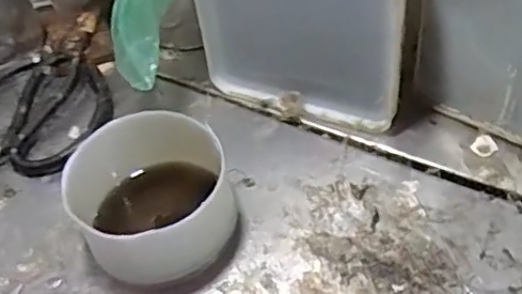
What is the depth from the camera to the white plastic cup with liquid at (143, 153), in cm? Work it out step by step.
Opposite edges: (62, 202), (237, 203)
Actual size parallel to the image plane ≈ 10.4 cm
Size in pixels = √((237 − 62)² + (203 − 202)²) = 175 px
Focal length ≈ 630 px
Depth = focal length × actual size ÷ size in pixels = 630 × 10.4 ÷ 175 = 37.4 cm
